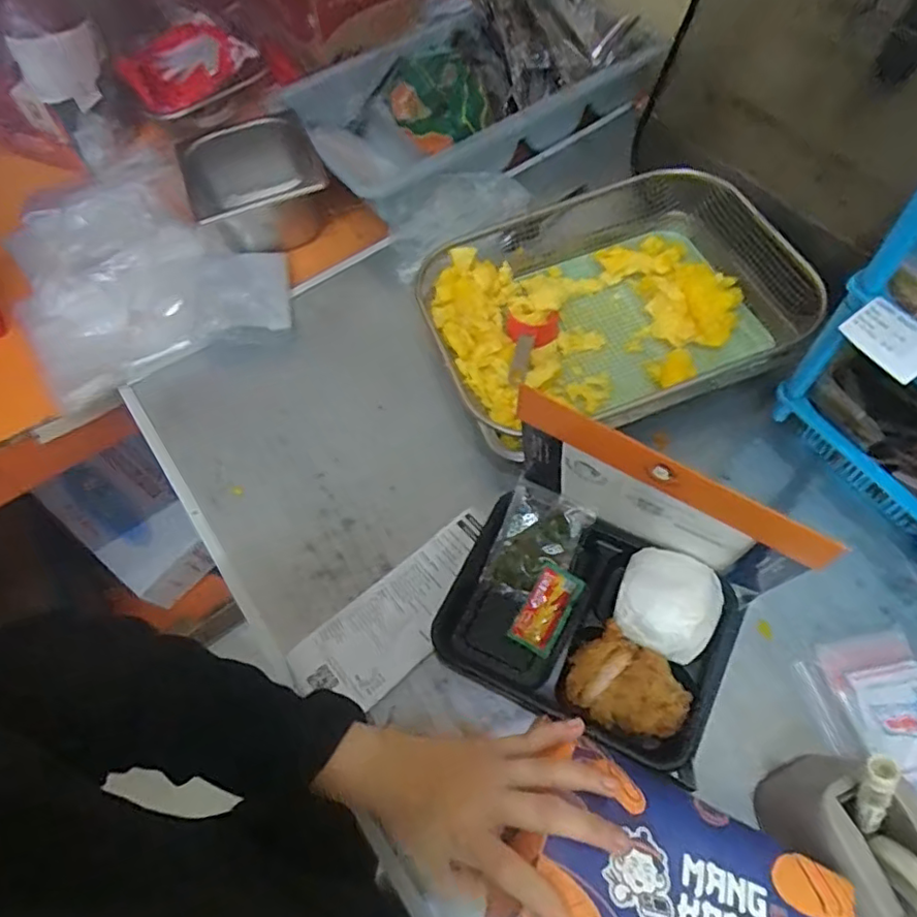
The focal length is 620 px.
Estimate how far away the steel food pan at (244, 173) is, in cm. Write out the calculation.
Edge pixels: (190, 209), (325, 167)
Actual size ≈ 18.1 cm
Size in the image = √((325 − 190)² + (209 − 167)²) = 141 px
Distance = focal length × actual size ÷ size in the image = 620 × 18.1 ÷ 141 = 79.6 cm
